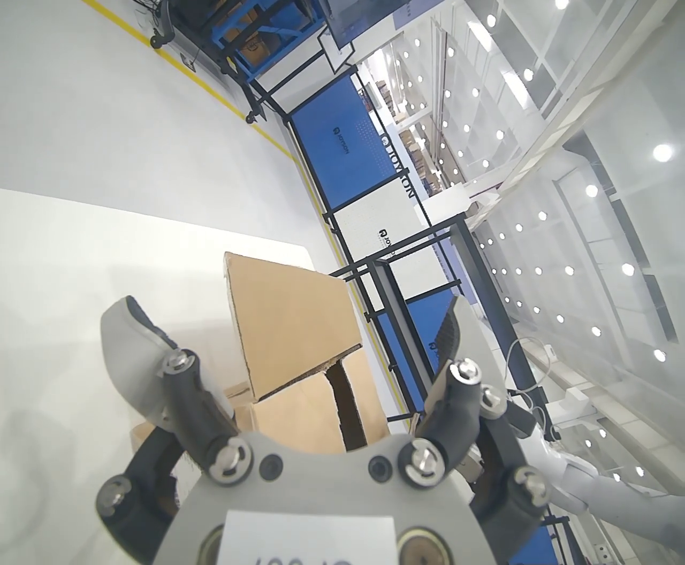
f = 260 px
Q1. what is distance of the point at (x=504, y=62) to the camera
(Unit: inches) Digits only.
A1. 138.8

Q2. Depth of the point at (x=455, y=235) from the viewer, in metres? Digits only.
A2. 0.936

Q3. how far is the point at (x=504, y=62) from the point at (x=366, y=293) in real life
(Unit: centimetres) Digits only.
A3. 406.8

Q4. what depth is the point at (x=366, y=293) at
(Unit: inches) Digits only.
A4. 127.0

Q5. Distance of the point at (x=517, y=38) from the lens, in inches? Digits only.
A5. 129.1

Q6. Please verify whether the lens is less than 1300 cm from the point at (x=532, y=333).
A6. yes

